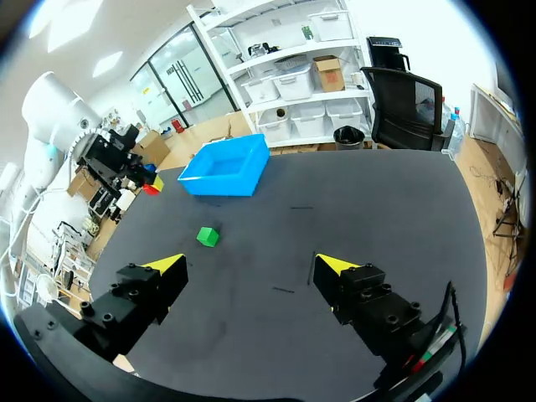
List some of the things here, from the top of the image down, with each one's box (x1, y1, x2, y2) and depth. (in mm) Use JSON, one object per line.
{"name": "cardboard box", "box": [313, 55, 345, 92], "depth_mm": 924}
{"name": "white plastic storage box", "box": [270, 63, 314, 100], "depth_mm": 1079}
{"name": "white plastic storage box", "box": [241, 75, 280, 104], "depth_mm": 1299}
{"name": "white metal shelf", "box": [247, 89, 370, 113], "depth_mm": 1133}
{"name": "white plastic storage box", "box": [326, 98, 364, 131], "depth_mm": 1317}
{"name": "white plastic storage box", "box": [291, 101, 326, 137], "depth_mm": 1341}
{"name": "white plastic storage box", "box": [258, 109, 291, 142], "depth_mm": 1531}
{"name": "black trash can", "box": [333, 126, 365, 150], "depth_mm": 1248}
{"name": "cardboard box", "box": [131, 131, 170, 167], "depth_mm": 2955}
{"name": "blue plastic bin", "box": [178, 134, 270, 196], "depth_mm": 528}
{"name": "white metal shelf", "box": [267, 134, 334, 148], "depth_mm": 1572}
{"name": "green cube", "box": [197, 227, 219, 247], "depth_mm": 341}

